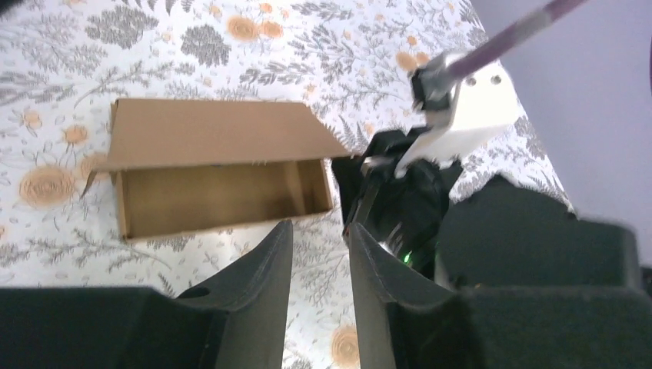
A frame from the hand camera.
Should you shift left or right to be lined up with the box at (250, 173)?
left
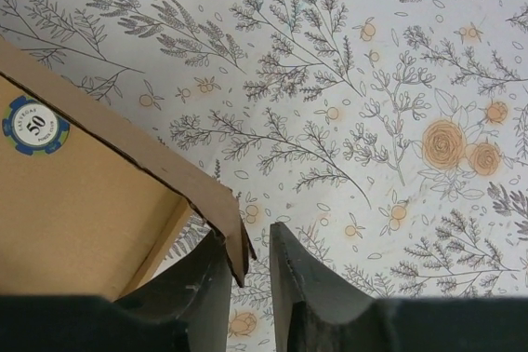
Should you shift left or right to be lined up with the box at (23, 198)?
left
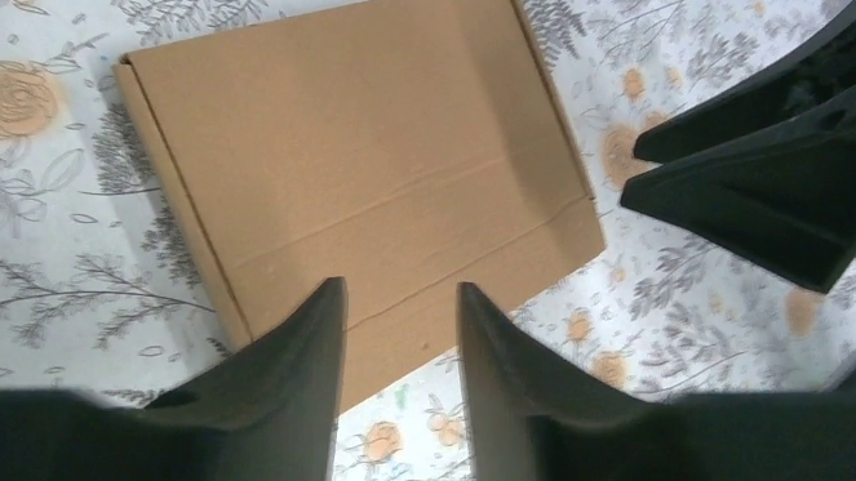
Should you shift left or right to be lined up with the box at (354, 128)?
left
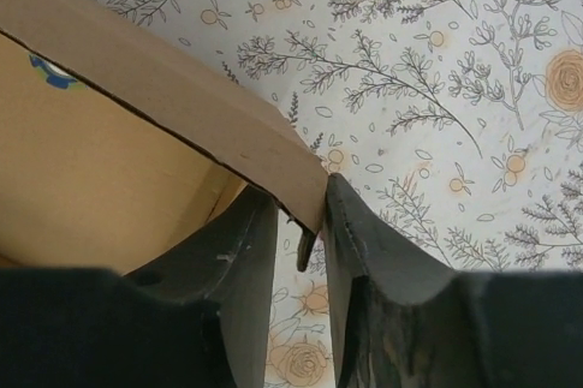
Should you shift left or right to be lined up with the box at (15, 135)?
left
